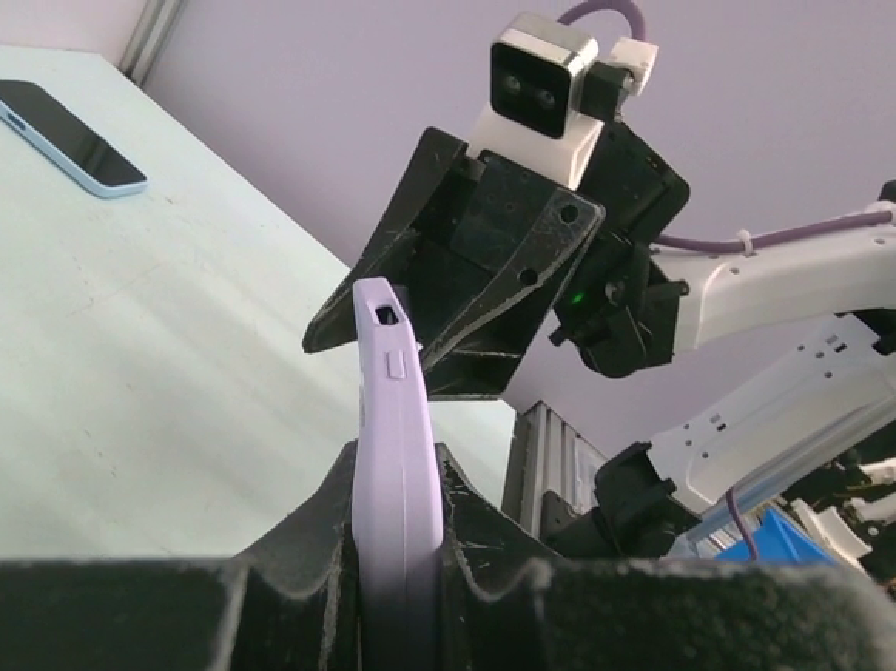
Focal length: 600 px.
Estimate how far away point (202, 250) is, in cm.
59.7
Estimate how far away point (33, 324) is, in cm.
40.3
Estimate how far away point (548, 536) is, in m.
0.621
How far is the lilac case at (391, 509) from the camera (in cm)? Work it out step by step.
Physical size ≈ 1.4 cm
Opposite edges: (352, 509), (441, 509)
Size in the image = 441 − 352 = 89 px
Depth = focal length × physical size / size in the image = 600 × 1.4 / 89 = 9.4 cm
